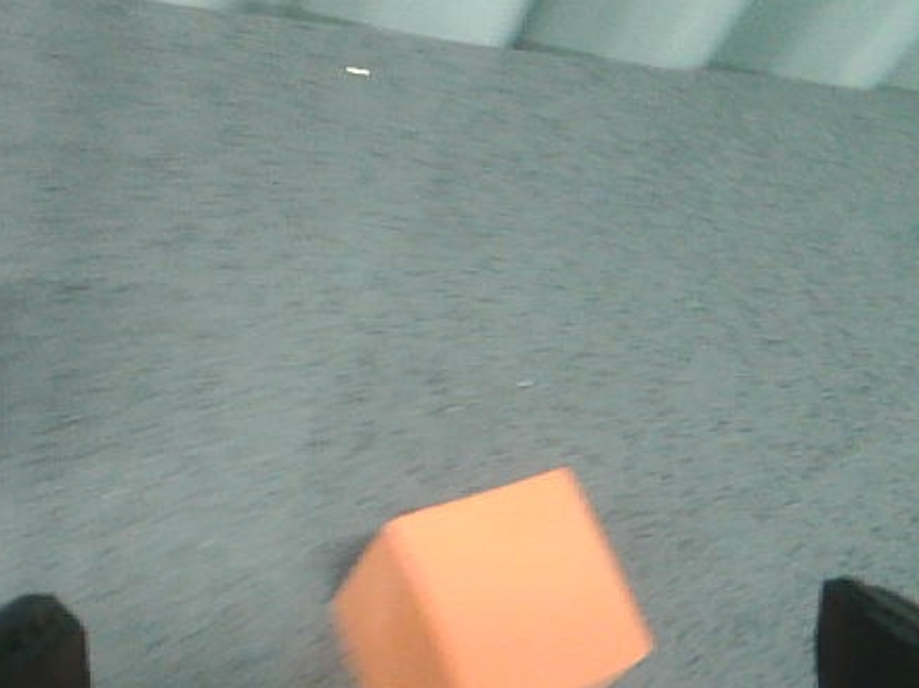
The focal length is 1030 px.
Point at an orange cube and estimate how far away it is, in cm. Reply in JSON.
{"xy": [487, 615], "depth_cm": 26.6}
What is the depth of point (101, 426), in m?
0.32
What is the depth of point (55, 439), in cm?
31.5
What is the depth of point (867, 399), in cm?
45.7
